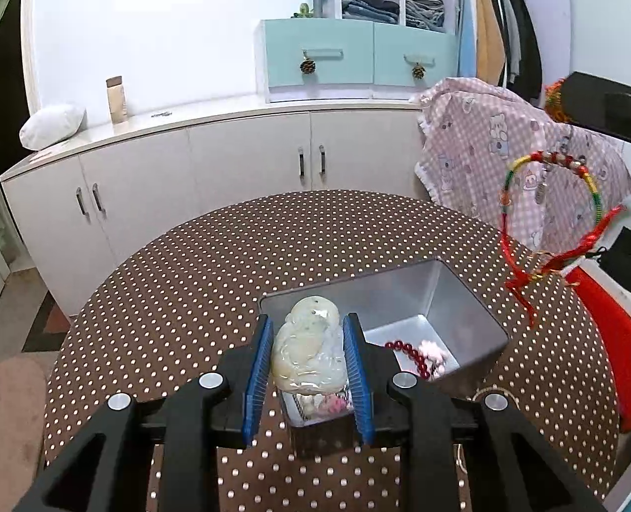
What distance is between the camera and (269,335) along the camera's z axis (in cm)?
11.1

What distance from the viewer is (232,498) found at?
0.459 feet

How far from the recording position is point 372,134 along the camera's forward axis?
94.8 cm

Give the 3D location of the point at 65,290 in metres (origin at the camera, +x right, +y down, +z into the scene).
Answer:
(-1.014, 0.152, 0.941)

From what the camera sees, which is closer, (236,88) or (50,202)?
(50,202)

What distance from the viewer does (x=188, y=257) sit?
33.9 cm

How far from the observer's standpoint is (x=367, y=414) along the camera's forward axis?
68 mm

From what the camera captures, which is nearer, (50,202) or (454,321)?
(454,321)

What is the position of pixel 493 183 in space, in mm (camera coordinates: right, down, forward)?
(531, -211, 790)

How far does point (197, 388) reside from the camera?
0.240 ft

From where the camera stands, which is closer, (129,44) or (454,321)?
(454,321)

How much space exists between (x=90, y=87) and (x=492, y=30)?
168.8 centimetres

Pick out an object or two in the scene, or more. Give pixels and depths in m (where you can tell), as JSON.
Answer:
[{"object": "dotted worktop", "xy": [187, 288], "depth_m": 0.297}, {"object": "coloured cord bracelet", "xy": [555, 218]}, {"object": "open metal tin", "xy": [466, 308], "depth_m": 0.199}, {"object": "pale carved pendant", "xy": [308, 355], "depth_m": 0.110}]

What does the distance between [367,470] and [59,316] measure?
1596 mm

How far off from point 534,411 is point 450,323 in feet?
0.355

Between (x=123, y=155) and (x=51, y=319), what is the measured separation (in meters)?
1.002

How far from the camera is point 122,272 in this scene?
0.314 metres

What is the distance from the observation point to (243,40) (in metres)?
1.023
